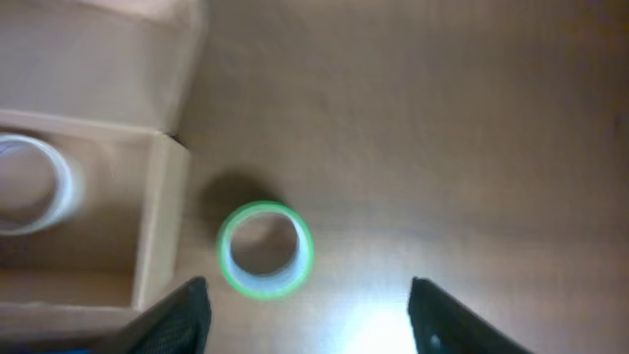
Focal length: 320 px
How far is pixel [59, 309] from me, looking through this camera?
Answer: roughly 31.1 centimeters
is the camera less than 15 centimeters away from pixel [57, 221]
Answer: no
For this image, determine the depth of pixel [246, 100].
Answer: roughly 35.1 centimeters
How far back from the lens is pixel [259, 272]?
Answer: roughly 34.7 centimeters
What is the depth value of pixel [288, 166]?
Answer: roughly 35.7 centimeters
